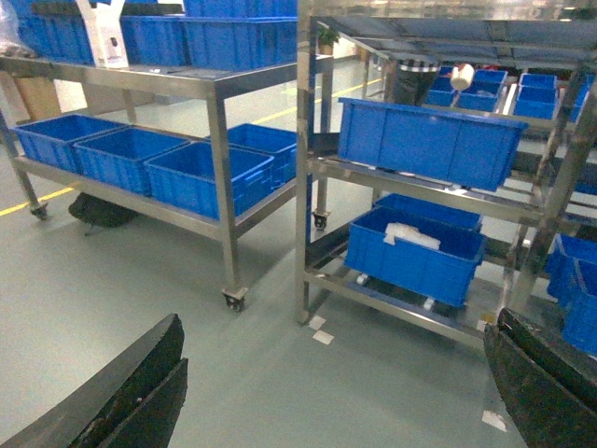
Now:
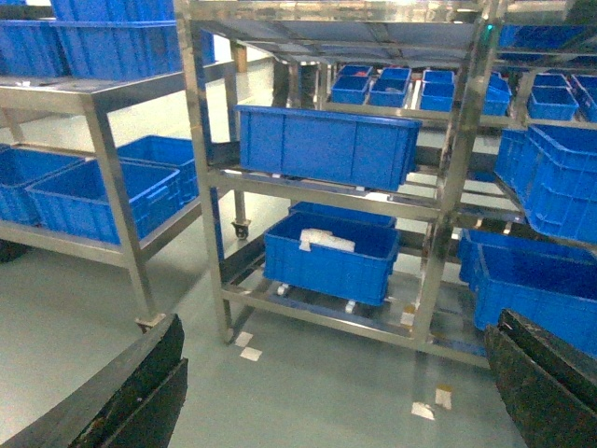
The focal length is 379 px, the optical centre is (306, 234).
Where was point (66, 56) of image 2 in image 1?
[189, 48]
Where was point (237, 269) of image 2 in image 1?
[318, 254]
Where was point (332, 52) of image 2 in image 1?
[437, 50]
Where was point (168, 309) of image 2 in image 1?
[251, 284]
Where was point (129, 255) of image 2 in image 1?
[225, 229]
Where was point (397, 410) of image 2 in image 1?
[467, 415]
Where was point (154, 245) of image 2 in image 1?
[246, 223]
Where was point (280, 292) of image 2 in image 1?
[359, 281]
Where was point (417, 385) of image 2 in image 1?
[490, 393]
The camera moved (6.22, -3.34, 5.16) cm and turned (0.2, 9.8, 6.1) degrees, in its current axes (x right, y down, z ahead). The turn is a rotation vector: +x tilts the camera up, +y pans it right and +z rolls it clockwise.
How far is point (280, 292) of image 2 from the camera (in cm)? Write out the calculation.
In image 1: (359, 281)
Lens distortion: small
Without the rotation = (359, 281) rotated by (-0.2, -9.8, -6.1) degrees = (299, 279)
Parallax in x = 299 − 280 = 19 px
Pixels from centre = 299 − 306 = -7 px
Depth = (focal length × move right − pixels from centre × move ahead) ÷ parallax = (379 × 6.22 − (-7) × 5.16) ÷ 19 = (2357.38 − (-36.12)) ÷ 19 = 2393.5 ÷ 19 = 126.0 cm
